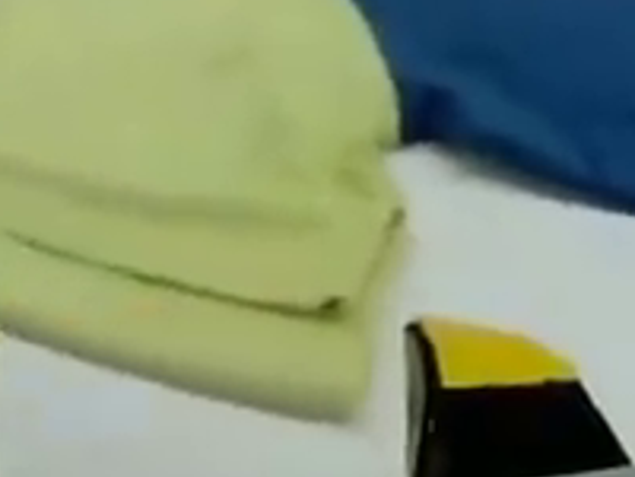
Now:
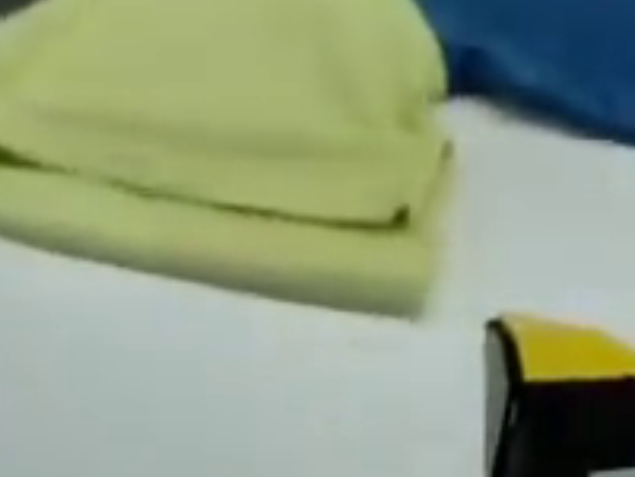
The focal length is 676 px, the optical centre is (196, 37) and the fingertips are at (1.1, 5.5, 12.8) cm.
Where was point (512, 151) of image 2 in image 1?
[476, 212]
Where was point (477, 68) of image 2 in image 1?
[438, 110]
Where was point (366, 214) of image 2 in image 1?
[295, 297]
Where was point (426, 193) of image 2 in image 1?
[366, 273]
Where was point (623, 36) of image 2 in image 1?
[613, 70]
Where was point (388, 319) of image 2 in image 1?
[317, 423]
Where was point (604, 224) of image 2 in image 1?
[584, 311]
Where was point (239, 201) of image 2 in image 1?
[154, 270]
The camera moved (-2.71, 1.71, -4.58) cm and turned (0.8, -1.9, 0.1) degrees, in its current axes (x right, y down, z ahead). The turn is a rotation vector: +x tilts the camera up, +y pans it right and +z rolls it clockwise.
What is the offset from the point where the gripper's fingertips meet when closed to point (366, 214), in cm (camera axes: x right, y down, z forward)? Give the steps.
In image 1: (295, 297)
Lens distortion: large, but it has little effect on this depth
Corrected for the turn = (295, 297) rotated by (-0.8, 1.9, -0.1) degrees = (319, 309)
Shift in y = 309 − 214 = 95 px
Pixels from centre = 309 − 37 = 272 px
Depth = (focal length × move down − pixels from centre × move ahead) / shift = (676 × 1.71 − 272 × (-4.58)) / 95 = (1155.96 − (-1245.76)) / 95 = 2401.72 / 95 = 25.3 cm
Right of the camera ≈ 6.7 cm
Down from the camera ≈ 7.0 cm
Offset = (right, down, depth) − fingertips = (6.7, 7.0, 25.3) − (1.1, 5.5, 12.8) = (5.6, 1.5, 12.5) cm
Between the fingers? no
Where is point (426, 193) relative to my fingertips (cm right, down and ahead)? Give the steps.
In image 1: (366, 273)
Lens distortion: large, but it has little effect on this depth
Corrected for the turn = (366, 273) rotated by (-0.8, 1.9, -0.1) degrees = (391, 286)
Shift in y = 286 − 193 = 93 px
Pixels from centre = 286 − 37 = 249 px
Depth = (focal length × move down − pixels from centre × move ahead) / shift = (676 × 1.71 − 249 × (-4.58)) / 93 = (1155.96 − (-1140.42)) / 93 = 2296.38 / 93 = 24.7 cm
Right of the camera ≈ 8.9 cm
Down from the camera ≈ 6.0 cm
Offset = (right, down, depth) − fingertips = (8.9, 6.0, 24.7) − (1.1, 5.5, 12.8) = (7.8, 0.5, 11.9) cm
Between the fingers? no
